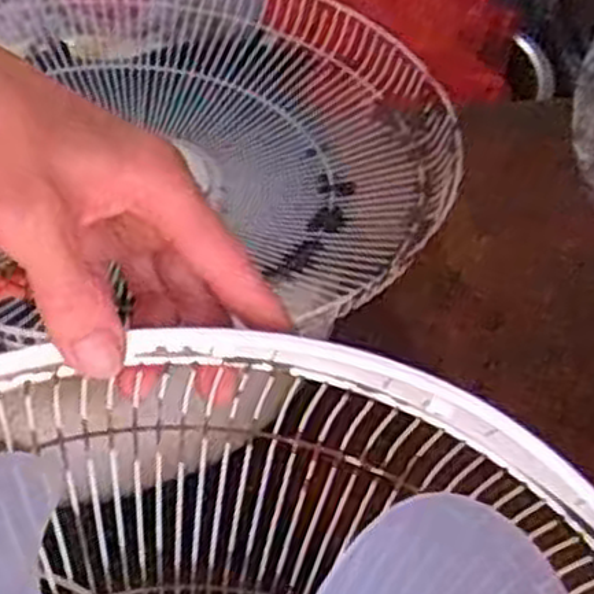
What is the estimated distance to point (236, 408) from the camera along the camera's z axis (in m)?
0.42

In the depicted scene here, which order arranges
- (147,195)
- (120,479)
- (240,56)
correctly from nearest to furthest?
(147,195) < (120,479) < (240,56)

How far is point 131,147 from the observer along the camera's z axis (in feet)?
1.20

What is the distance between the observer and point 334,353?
1.260 feet

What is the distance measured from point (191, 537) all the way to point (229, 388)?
2.59 inches

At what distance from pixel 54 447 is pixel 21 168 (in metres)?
0.12

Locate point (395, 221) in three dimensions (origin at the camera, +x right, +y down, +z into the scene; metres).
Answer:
(0.067, -0.050, 0.677)

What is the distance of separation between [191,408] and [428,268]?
0.41 m

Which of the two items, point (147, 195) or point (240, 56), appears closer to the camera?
point (147, 195)

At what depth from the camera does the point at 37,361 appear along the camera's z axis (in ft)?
1.24

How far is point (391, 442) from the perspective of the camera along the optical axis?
429mm

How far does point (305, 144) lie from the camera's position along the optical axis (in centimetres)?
76.7

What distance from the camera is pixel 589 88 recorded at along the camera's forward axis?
2.861 ft

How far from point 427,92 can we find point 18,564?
1.589 feet

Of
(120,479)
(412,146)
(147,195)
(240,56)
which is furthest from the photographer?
(240,56)

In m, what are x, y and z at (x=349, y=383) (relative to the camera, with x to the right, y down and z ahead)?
(0.022, 0.036, 0.413)

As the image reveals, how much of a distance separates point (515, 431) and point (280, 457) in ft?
0.34

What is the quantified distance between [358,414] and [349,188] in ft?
1.07

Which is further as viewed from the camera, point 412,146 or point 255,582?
point 412,146

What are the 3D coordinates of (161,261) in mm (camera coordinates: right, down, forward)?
(-54, -14, 407)

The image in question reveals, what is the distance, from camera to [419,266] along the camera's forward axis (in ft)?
2.62

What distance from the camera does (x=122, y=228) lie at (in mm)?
406
